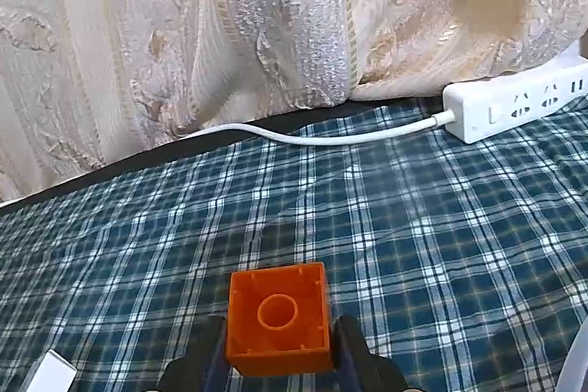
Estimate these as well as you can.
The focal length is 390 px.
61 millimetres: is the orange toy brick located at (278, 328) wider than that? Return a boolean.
false
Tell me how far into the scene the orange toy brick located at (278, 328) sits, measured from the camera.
108 millimetres
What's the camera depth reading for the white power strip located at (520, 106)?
278 millimetres
